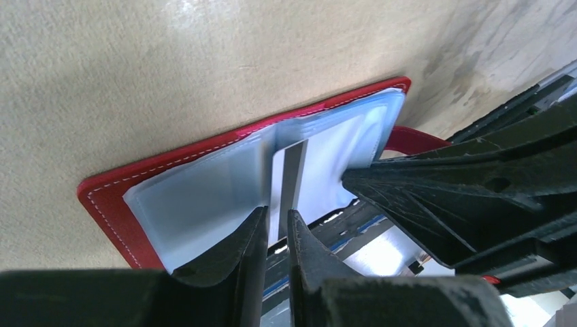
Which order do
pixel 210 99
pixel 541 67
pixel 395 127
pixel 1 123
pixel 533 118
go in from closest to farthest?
pixel 1 123 < pixel 210 99 < pixel 533 118 < pixel 395 127 < pixel 541 67

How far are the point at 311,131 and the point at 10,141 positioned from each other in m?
0.102

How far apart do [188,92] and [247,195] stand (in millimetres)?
61

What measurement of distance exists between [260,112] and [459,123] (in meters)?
0.223

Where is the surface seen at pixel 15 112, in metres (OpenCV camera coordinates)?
(-0.071, -0.014, 0.073)

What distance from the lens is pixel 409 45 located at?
0.147 meters

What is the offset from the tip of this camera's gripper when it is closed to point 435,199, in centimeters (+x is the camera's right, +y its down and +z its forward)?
(8.5, -0.6, 1.0)

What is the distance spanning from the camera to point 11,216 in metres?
0.091

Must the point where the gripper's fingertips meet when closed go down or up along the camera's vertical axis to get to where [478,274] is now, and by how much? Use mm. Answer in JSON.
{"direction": "down", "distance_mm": 32}

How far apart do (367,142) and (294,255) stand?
98mm

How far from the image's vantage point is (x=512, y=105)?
12.08 inches

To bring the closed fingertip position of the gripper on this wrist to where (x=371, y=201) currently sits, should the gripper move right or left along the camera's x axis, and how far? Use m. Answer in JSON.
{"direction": "right", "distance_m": 0.057}

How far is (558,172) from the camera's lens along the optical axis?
0.114 meters

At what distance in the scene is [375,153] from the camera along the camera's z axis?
17.9 cm

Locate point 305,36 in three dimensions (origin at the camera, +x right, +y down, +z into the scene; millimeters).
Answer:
(4, -48, 108)

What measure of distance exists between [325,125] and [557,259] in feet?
0.389

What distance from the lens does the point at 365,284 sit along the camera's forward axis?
0.032 meters

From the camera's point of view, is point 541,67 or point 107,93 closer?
point 107,93

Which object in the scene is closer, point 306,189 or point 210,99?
point 210,99

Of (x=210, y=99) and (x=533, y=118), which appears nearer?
(x=210, y=99)

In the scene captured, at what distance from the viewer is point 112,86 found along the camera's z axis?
82 millimetres

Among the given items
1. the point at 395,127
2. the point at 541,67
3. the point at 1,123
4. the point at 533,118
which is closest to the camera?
the point at 1,123

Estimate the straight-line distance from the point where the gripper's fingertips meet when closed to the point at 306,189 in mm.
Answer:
26

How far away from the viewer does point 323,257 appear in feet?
0.280

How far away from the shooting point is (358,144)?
0.542ft

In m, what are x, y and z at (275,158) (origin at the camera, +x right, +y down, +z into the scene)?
(-0.008, -0.004, 0.133)

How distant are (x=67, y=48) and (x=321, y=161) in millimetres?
114
